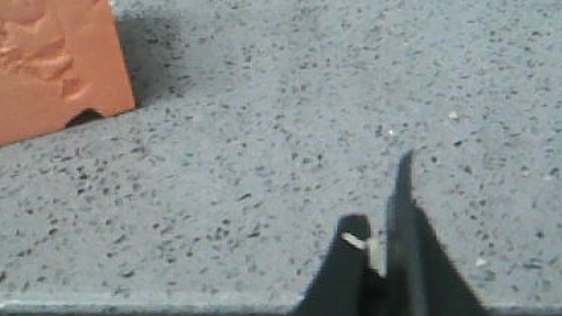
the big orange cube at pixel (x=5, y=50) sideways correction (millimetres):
104 to the left
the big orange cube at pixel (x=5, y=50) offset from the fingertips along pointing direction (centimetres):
9.7
